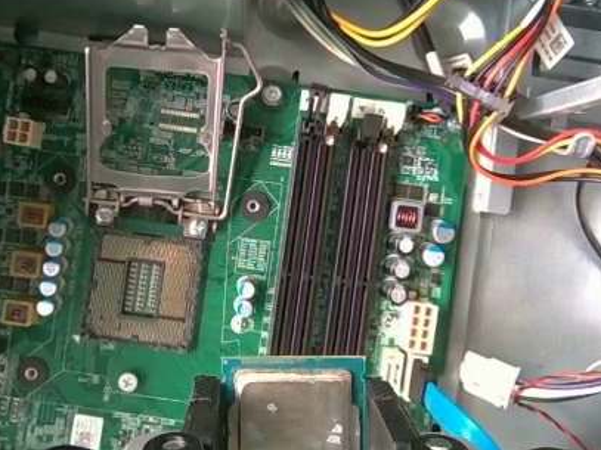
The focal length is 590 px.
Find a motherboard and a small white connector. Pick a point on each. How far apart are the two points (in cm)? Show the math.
Motherboard: at (80, 232), depth ≈ 22.1 cm
Small white connector: at (486, 376), depth ≈ 22.2 cm
Difference across the image ≈ 16.4 cm
Depth difference = 22.2 - 22.1 = 0.1 cm
Distance = sqrt(difference across the image^2 + depth difference^2) = sqrt(16.4^2 + 0.1^2) = 16.4 cm
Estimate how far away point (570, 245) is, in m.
0.242
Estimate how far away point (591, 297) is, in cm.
24.1
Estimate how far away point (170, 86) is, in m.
0.224
